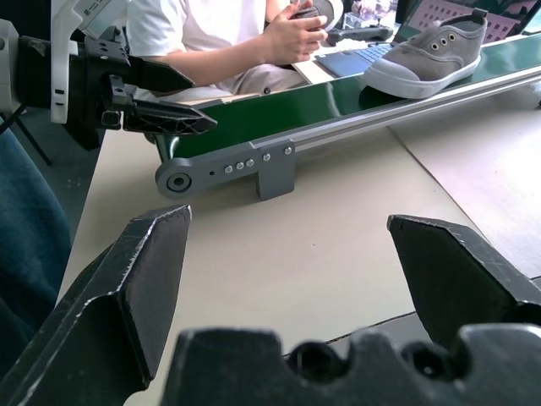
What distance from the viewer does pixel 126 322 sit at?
0.198 ft

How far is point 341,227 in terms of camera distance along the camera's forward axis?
33.0cm

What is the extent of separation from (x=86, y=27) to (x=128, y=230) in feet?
0.793

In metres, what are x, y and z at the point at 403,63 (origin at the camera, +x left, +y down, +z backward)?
(-0.151, -0.156, -0.366)

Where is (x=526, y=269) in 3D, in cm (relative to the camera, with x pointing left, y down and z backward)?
(-22.4, 5.5, -28.7)

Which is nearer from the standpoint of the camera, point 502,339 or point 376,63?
point 502,339

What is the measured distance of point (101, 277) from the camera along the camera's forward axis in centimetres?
6.2

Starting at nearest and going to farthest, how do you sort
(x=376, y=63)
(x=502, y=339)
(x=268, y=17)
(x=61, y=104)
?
1. (x=502, y=339)
2. (x=61, y=104)
3. (x=376, y=63)
4. (x=268, y=17)

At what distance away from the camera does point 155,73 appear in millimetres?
334

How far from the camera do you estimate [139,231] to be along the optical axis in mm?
73

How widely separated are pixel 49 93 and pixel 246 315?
220mm

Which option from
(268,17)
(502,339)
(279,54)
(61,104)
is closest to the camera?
(502,339)

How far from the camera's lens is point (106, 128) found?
10.18 inches

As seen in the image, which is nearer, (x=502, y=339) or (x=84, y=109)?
(x=502, y=339)

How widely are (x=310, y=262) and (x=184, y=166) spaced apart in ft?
0.449

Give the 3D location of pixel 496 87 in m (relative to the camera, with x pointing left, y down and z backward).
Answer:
(-0.284, -0.146, -0.409)

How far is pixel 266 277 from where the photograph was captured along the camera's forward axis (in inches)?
11.18

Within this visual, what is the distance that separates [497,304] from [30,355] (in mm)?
81

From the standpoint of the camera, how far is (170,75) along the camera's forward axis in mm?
344

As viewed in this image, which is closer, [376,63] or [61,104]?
[61,104]

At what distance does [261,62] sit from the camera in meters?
0.660

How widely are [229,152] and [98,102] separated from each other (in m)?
0.109

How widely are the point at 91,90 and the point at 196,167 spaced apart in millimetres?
97
